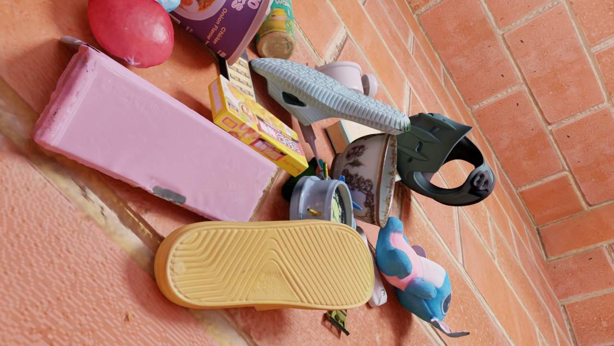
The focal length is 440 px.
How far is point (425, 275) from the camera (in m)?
0.706
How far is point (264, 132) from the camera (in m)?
0.557
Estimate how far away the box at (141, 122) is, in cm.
45.8
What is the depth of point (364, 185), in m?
0.691
